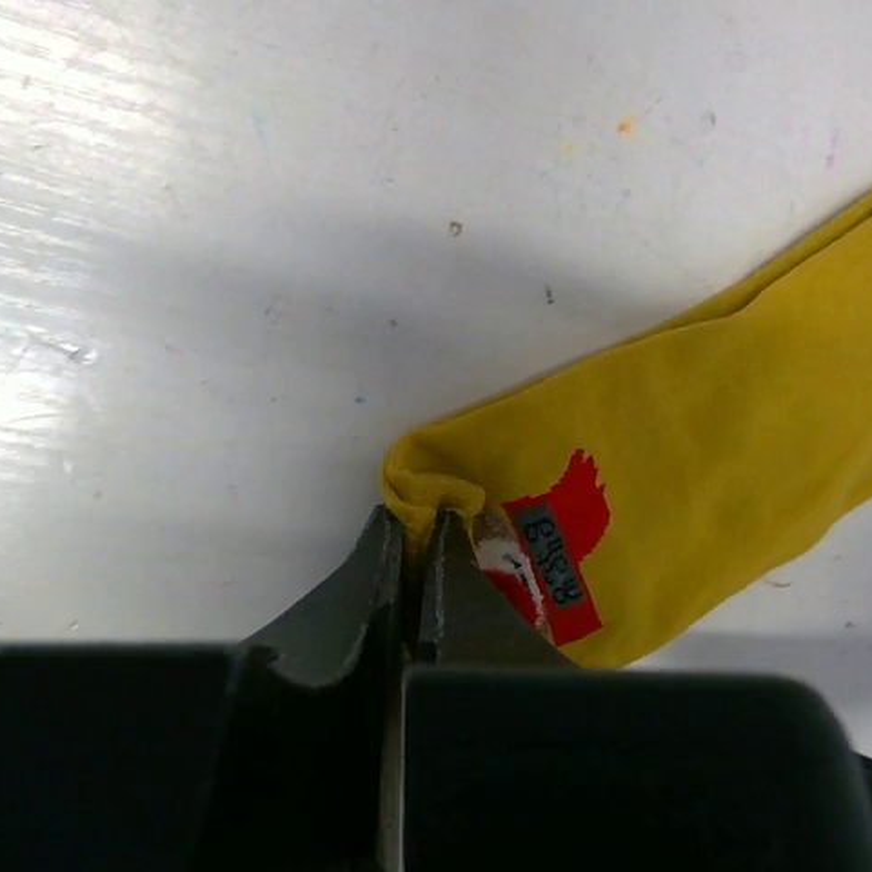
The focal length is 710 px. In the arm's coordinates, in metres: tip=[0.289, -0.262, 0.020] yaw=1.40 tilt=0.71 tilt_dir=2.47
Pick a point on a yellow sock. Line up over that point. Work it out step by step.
Yellow sock: at (627, 489)
Spot straight below the gripper: (407, 506)
Offset right in the picture ≈ 0.053 m
Offset up in the picture ≈ 0.000 m
Picture right, in the arm's axes = (cos(yaw), sin(yaw)) = (cos(1.40), sin(1.40)) = (0.170, 0.985)
Picture up, in the arm's axes = (-sin(yaw), cos(yaw)) = (-0.985, 0.170)
Move = offset right * picture right + offset up * picture up = 0.053 * (0.170, 0.985) + 0.000 * (-0.985, 0.170) = (0.009, 0.052) m
Goal = tip + move = (0.289, -0.262) + (0.009, 0.052) = (0.298, -0.210) m
Length of the move = sqrt(0.009^2 + 0.052^2) = 0.053 m
Lined up before the move (within 0.02 m)? 0.053 >= 0.02, so no
